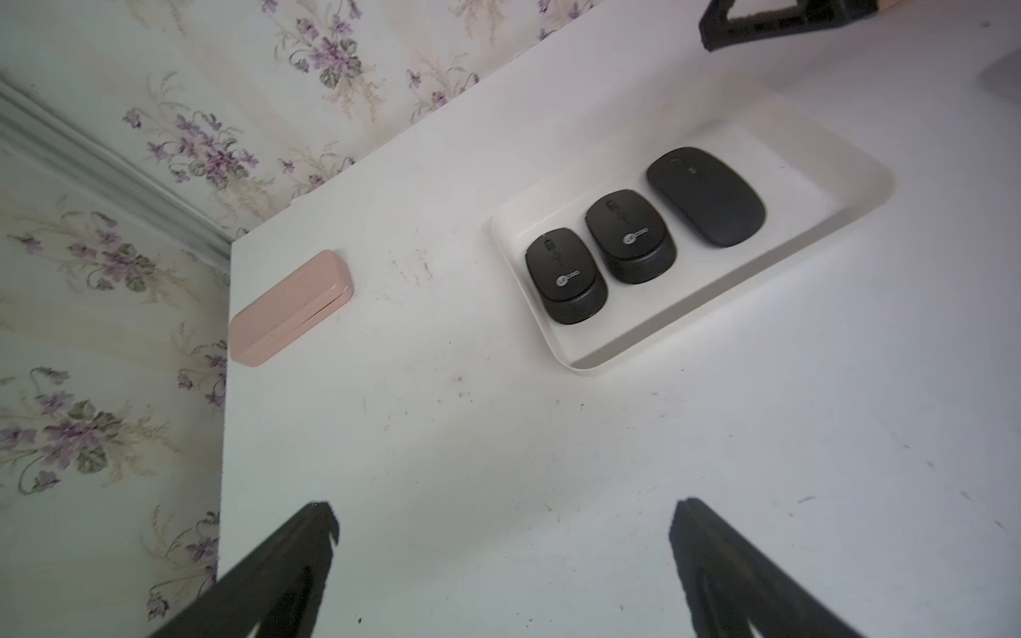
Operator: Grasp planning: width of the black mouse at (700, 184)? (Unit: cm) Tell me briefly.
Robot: Approximately 5.9 cm.
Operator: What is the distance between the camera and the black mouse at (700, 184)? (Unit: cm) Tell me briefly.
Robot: Close to 31.6 cm.
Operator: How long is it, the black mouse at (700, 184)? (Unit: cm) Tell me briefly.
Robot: around 10.6 cm
